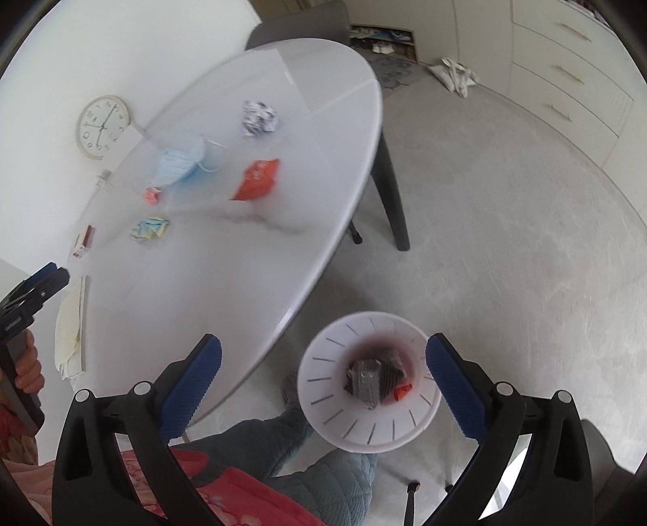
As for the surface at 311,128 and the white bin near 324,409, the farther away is the white bin near 324,409.
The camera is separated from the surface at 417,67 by 142.5 centimetres.
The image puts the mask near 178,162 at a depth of 37.3 centimetres.
